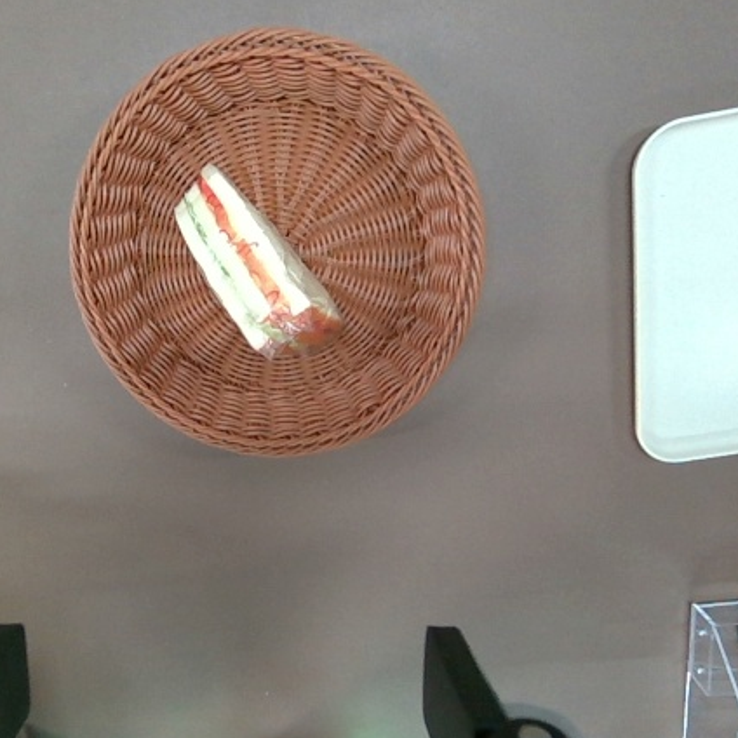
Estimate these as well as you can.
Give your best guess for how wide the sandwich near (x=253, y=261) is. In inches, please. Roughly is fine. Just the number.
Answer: 2
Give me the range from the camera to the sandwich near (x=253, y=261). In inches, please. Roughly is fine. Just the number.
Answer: 17
